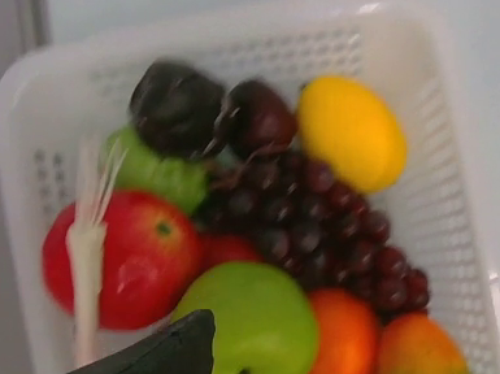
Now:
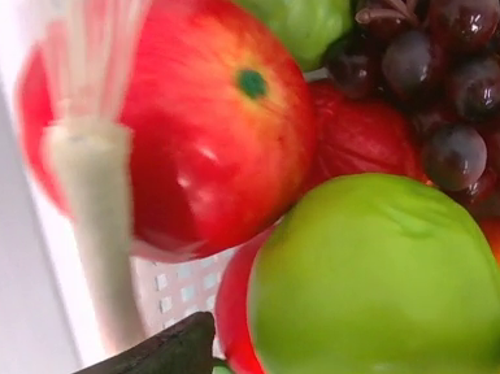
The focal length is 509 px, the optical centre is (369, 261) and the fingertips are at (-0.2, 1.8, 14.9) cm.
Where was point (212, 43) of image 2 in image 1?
[142, 212]
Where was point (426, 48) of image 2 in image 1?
[248, 195]
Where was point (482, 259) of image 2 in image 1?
[300, 296]
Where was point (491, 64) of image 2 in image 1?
[282, 199]
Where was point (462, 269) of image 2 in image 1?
[288, 301]
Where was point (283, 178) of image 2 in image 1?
[183, 275]
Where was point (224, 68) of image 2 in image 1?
[148, 223]
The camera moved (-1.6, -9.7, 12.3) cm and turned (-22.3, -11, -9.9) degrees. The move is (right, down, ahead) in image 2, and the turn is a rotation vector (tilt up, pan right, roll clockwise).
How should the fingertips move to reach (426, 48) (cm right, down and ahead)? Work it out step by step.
Same point in image 1: (248, 195)
Lens distortion: small
Corrected for the turn = (248, 195) rotated by (22.3, 11, 9.9) degrees = (372, -38)
Shift in y = -38 - 48 = -86 px
Pixels from centre = -38 - 261 = -299 px
Depth = (focal length × move down - pixels from centre × move ahead) / shift = (509 × (-9.7) - (-299) × 12.3) / (-86) = (-4937.3 - (-3677.7)) / (-86) = -1259.6 / (-86) = 14.6 cm
Right of the camera = (x - centre x) × depth / focal length = (426 - 369) × 14.6 / 509 = 1.6 cm
Down from the camera = (y - centre y) × depth / focal length = (48 - 261) × 14.6 / 509 = -6.1 cm
From the fingertips = (right, down, depth) - fingertips = (1.6, -6.1, 14.6) - (-0.2, 1.8, 14.9) = (1.8, -7.9, -0.3) cm
Would closing now pinch that exact spot? no
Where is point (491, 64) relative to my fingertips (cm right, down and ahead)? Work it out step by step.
Same point in image 1: (282, 199)
Lens distortion: small
Corrected for the turn = (282, 199) rotated by (22.3, 11, 9.9) degrees = (408, -29)
Shift in y = -29 - 64 = -93 px
Pixels from centre = -29 - 261 = -290 px
Depth = (focal length × move down - pixels from centre × move ahead) / shift = (509 × (-9.7) - (-290) × 12.3) / (-93) = (-4937.3 - (-3567)) / (-93) = -1370.3 / (-93) = 14.7 cm
Right of the camera = (x - centre x) × depth / focal length = (491 - 369) × 14.7 / 509 = 3.5 cm
Down from the camera = (y - centre y) × depth / focal length = (64 - 261) × 14.7 / 509 = -5.7 cm
From the fingertips = (right, down, depth) - fingertips = (3.5, -5.7, 14.7) - (-0.2, 1.8, 14.9) = (3.7, -7.5, -0.2) cm
Would closing now pinch that exact spot? no
